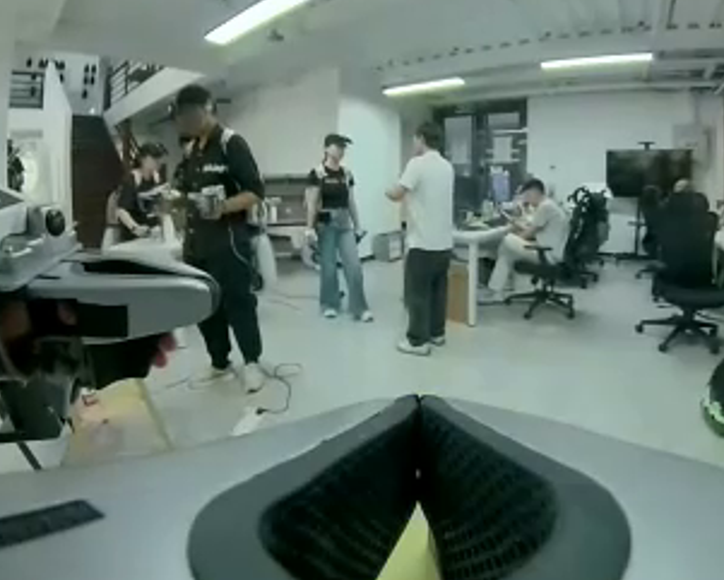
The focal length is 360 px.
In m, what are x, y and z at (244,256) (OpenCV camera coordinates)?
(-0.633, -0.169, 1.948)

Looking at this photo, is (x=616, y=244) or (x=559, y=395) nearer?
(x=559, y=395)

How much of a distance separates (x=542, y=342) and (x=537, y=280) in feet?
3.193

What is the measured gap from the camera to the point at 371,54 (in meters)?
3.994

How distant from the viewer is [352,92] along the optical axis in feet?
14.932

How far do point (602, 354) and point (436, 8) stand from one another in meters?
3.377

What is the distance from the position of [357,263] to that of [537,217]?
1683mm

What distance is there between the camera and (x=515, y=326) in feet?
9.566

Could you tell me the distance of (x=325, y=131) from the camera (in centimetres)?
458.6

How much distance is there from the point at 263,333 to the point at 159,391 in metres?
0.995

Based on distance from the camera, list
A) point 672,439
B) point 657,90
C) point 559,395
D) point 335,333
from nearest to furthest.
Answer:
point 672,439 → point 559,395 → point 335,333 → point 657,90

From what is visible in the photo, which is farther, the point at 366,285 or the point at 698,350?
the point at 366,285

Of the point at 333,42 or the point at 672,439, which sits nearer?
the point at 672,439

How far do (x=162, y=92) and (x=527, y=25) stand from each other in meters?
4.889

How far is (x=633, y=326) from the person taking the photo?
2581 millimetres

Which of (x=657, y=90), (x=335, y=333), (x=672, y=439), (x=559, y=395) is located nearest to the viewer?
(x=672, y=439)

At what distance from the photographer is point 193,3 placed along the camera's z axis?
257.0 cm

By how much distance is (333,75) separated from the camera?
4.372 meters

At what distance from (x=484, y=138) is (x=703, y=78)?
3.309 metres

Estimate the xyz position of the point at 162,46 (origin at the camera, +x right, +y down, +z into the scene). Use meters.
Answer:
(-2.344, -2.566, 3.338)

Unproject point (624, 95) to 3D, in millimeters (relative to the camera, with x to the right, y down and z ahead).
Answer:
(3648, -2663, 3789)

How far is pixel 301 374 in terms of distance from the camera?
2.402 m

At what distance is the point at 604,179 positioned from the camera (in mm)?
4249
